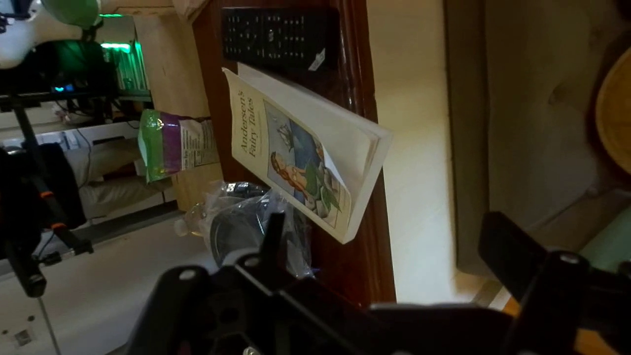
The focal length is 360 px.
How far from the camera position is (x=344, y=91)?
350 mm

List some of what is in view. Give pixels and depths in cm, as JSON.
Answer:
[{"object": "ledge", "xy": [365, 266], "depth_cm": 39.1}, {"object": "pale wall", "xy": [419, 197], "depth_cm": 61.8}, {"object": "black remote control", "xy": [276, 36], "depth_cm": 35.1}, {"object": "white book", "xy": [296, 157], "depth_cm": 37.1}]

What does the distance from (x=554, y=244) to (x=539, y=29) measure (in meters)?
0.337

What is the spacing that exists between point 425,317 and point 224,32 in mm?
391

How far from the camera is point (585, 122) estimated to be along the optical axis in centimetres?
58.7

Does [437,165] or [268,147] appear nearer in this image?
[268,147]

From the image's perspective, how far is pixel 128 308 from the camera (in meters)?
2.304

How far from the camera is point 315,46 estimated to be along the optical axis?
0.323 meters

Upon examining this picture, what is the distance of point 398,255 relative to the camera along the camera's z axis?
1.909 ft

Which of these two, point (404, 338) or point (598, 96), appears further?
point (598, 96)

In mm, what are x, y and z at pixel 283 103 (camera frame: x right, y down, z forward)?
(-34, -75, 354)

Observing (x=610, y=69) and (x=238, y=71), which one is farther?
(x=610, y=69)

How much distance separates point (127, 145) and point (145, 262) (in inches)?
30.24

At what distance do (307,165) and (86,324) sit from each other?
7.911 feet

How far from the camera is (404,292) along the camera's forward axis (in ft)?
1.985

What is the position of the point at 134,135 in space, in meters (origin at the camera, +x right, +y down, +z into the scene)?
(-1.211, -0.293, 2.393)

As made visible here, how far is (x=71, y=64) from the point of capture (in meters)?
1.202

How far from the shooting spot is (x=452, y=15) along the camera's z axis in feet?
2.034
